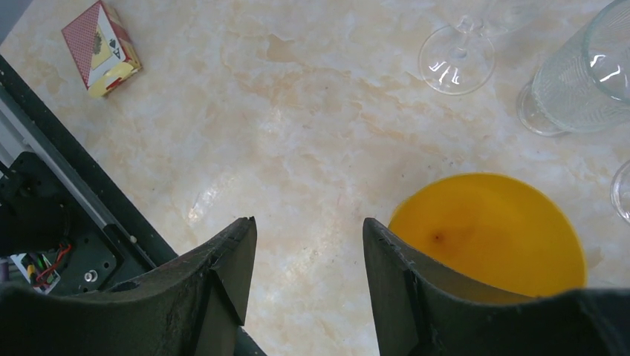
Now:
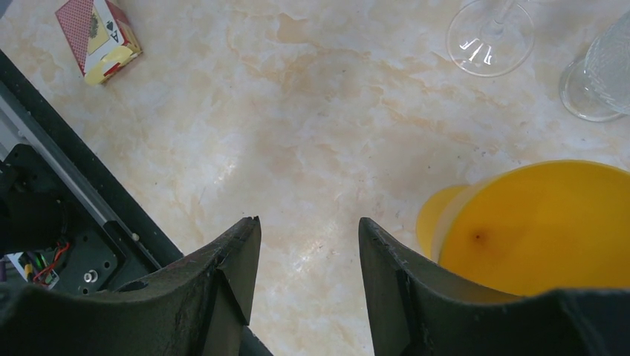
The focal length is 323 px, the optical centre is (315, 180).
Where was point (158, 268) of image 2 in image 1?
[153, 268]
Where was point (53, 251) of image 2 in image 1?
[55, 253]
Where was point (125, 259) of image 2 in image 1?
[123, 260]
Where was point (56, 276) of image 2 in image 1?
[58, 276]
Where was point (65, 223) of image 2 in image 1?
[67, 226]
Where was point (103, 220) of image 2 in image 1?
[103, 223]
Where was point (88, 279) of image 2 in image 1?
[89, 278]
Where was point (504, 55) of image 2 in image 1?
[469, 76]
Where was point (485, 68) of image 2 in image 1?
[452, 87]
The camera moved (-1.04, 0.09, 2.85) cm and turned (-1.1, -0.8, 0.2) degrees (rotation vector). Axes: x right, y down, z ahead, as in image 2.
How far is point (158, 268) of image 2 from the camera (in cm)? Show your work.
Same point in image 1: (153, 268)
Lens distortion: small
With the camera's turn undone = (153, 268) rotated by (1.1, 0.8, -0.2) degrees = (160, 261)
Disparity in y = 261 − 268 = -7 px, too small to triangulate
Depth by eye ≈ 34.8 cm
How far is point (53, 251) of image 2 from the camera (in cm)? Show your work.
Same point in image 1: (55, 253)
Lens distortion: small
With the camera's turn undone = (55, 253) rotated by (1.1, 0.8, -0.2) degrees = (64, 247)
Disparity in x = 64 − 53 = 11 px
Pixels from centre = 64 − 315 = -251 px
Depth = (focal length × move right − pixels from centre × move ahead) ÷ disparity = (323 × (-1.04) − (-251) × 2.85) ÷ 11 = (-335.92 − (-715.35)) ÷ 11 = 379.43 ÷ 11 = 34.5 cm
